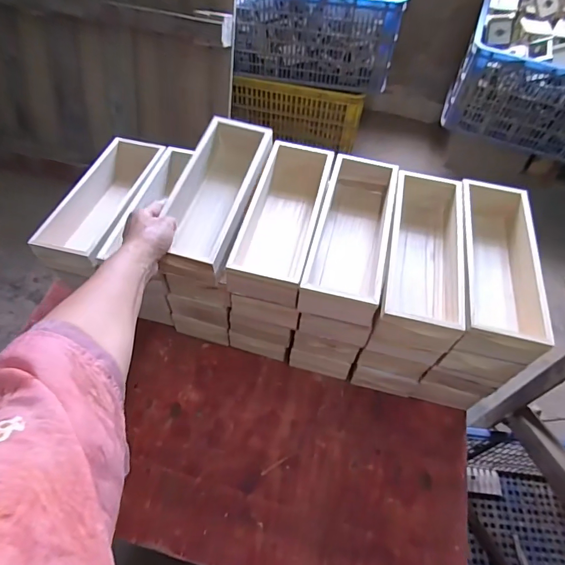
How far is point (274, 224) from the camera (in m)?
0.609
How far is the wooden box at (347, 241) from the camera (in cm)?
62.3
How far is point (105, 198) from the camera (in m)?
0.691
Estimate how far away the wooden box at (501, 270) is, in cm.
60.5
